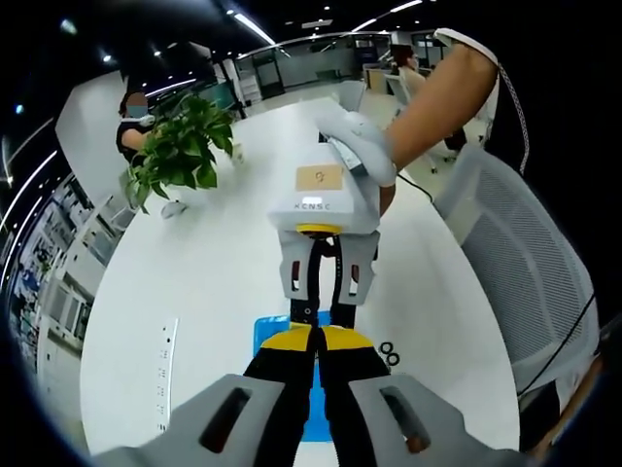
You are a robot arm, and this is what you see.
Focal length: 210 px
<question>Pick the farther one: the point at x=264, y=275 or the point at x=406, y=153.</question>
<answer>point at x=264, y=275</answer>
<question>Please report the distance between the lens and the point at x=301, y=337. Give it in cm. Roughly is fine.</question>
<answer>10</answer>
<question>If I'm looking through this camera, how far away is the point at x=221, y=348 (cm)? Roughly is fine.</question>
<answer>28</answer>
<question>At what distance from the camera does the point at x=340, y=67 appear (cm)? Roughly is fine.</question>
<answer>428</answer>
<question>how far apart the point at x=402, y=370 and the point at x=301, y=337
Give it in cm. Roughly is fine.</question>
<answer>21</answer>
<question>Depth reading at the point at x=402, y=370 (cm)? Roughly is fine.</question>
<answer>21</answer>
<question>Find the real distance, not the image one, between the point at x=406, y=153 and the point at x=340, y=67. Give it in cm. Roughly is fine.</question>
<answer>615</answer>
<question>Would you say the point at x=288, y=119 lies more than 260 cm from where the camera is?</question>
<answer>No.</answer>
